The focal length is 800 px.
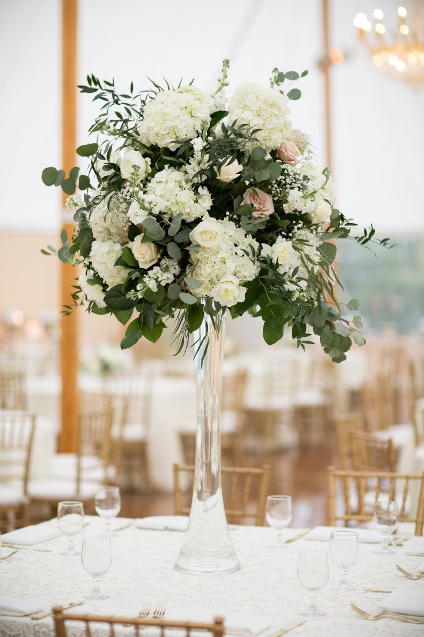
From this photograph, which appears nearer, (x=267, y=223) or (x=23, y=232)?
(x=267, y=223)

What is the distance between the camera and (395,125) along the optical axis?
10.7 m

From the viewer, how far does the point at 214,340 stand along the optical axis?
219cm

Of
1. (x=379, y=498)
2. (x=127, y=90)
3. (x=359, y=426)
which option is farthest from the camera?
(x=127, y=90)

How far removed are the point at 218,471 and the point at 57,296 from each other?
38.1 ft

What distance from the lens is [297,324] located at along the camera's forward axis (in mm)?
2154

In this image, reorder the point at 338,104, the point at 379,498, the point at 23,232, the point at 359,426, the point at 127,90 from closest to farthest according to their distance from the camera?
the point at 379,498
the point at 359,426
the point at 127,90
the point at 338,104
the point at 23,232

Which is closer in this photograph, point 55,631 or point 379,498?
point 55,631

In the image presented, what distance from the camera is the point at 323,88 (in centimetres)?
1009

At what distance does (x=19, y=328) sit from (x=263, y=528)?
34.9ft

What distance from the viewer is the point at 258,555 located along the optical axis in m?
2.48

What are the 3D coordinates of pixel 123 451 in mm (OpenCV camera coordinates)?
(-763, 1149, 6871)

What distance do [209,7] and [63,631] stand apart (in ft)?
26.2

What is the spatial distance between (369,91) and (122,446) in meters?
6.44

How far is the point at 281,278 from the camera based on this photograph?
80.7 inches

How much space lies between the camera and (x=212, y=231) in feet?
6.40

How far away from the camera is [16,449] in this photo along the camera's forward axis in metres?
5.14

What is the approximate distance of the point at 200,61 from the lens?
27.9 ft

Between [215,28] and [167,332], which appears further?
[167,332]

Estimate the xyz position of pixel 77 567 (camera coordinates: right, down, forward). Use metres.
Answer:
(-0.39, 0.73, 2.34)

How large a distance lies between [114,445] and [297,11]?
241 inches

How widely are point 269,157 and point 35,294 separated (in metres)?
11.6

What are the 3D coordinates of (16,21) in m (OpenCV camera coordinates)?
(-1.86, -2.82, 7.57)
